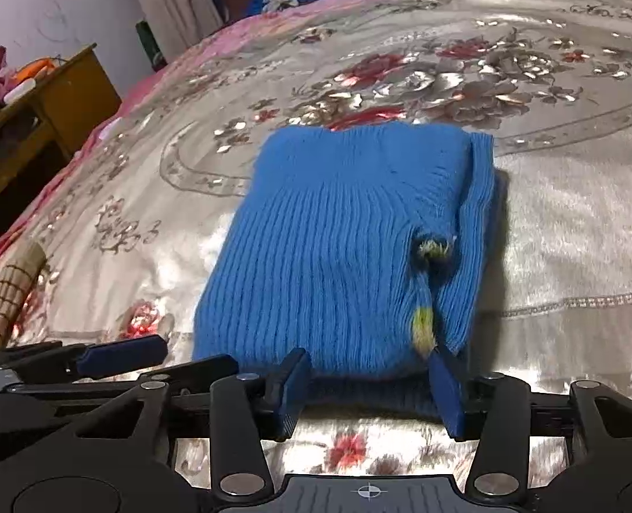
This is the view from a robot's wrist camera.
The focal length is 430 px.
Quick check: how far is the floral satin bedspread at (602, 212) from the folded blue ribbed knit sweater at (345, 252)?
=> It comes to 16.9 cm.
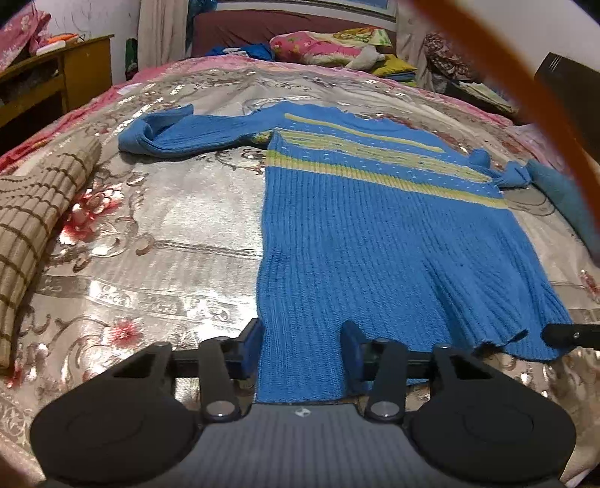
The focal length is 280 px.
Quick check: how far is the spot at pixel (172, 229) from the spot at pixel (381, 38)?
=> It comes to 200.1 cm.
